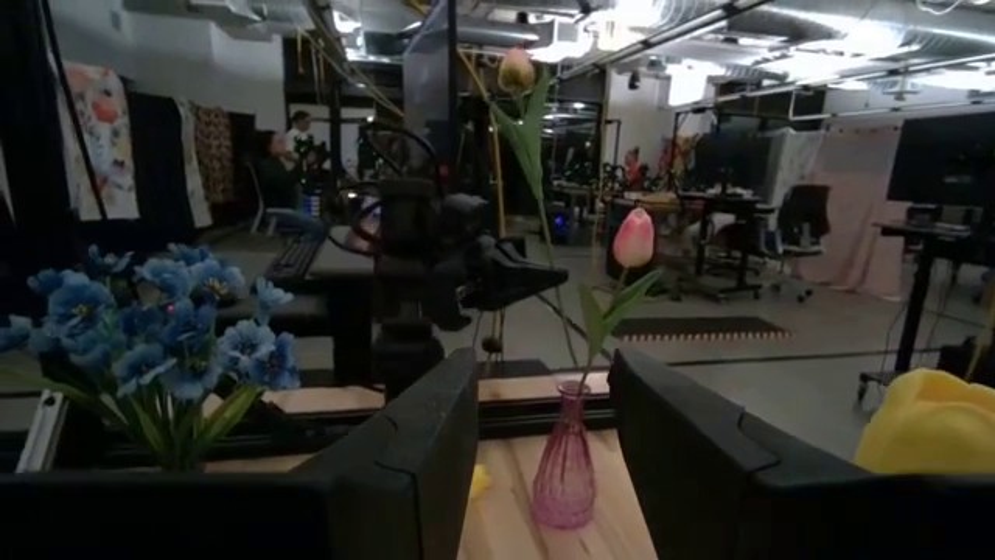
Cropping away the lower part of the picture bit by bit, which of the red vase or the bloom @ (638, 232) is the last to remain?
The bloom.
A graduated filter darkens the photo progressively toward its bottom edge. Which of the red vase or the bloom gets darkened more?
The red vase.
